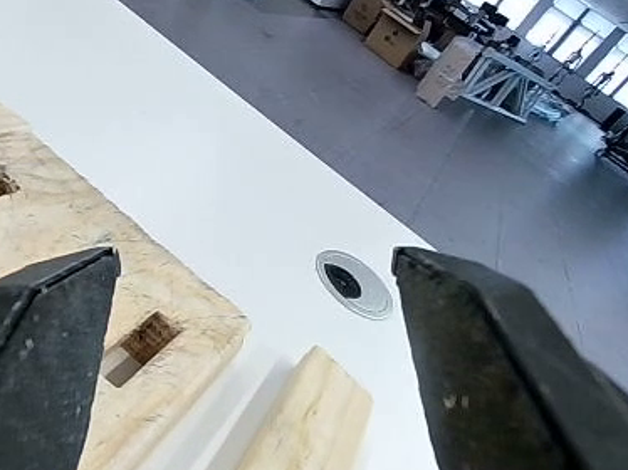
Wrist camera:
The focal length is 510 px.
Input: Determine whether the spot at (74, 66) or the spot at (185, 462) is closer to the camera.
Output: spot at (185, 462)
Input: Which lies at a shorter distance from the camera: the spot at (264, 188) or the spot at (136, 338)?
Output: spot at (136, 338)
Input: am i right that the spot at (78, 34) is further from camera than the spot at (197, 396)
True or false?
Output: True.
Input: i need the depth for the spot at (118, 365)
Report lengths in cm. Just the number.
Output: 16.6
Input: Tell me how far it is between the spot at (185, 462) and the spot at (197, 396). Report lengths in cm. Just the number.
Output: 2.3
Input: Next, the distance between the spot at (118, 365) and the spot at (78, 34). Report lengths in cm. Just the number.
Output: 31.3
